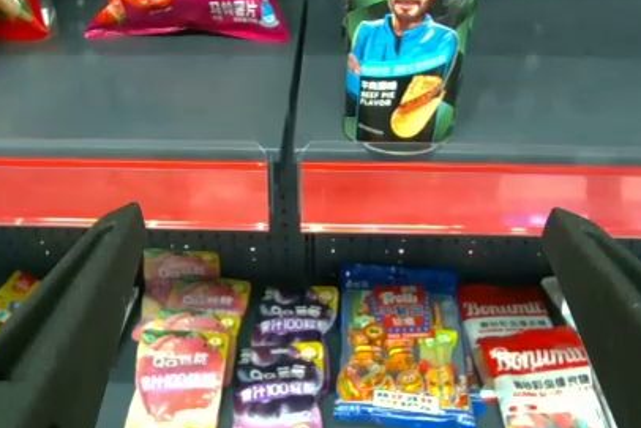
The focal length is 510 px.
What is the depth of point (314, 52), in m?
0.394
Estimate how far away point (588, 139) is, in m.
0.288
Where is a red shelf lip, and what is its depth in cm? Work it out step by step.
Pixel: (41, 191)
Endpoints: (36, 225), (37, 159)
Size in pixels = √((37 − 36)² + (225 − 159)²) = 66 px
Real size ≈ 3.9 cm
Distance from the camera = focal length × real size / size in pixels = 510 × 3.9 / 66 = 30.1 cm
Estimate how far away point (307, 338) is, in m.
0.660
